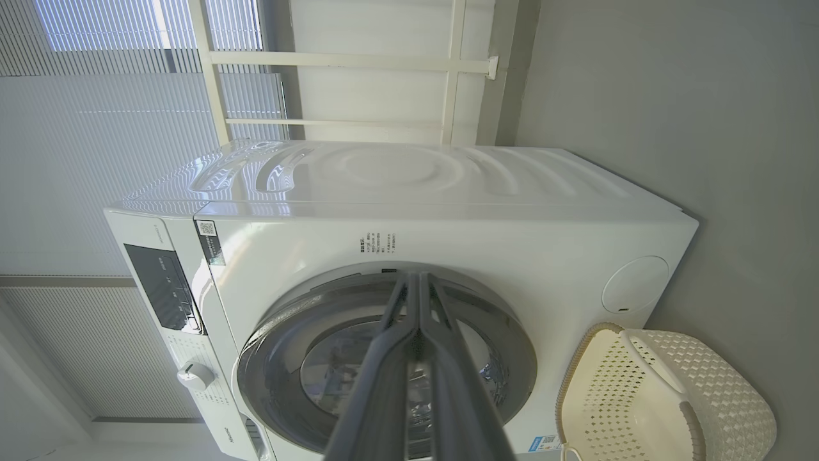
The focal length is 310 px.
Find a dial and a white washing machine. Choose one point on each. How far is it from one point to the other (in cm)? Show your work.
Dial: at (192, 376), depth ~ 48.5 cm
White washing machine: at (448, 243), depth ~ 41.0 cm
Difference across the image ~ 44.8 cm
Depth difference = 48.5 - 41.0 = 7.5 cm
Total distance = sqrt(difference across the image**2 + depth difference**2) = sqrt(44.8**2 + 7.5**2) = 45.4 cm
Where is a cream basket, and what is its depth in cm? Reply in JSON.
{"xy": [723, 391], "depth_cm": 31.2}
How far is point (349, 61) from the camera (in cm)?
104.1
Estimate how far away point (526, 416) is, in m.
0.641
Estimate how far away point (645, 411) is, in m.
0.534
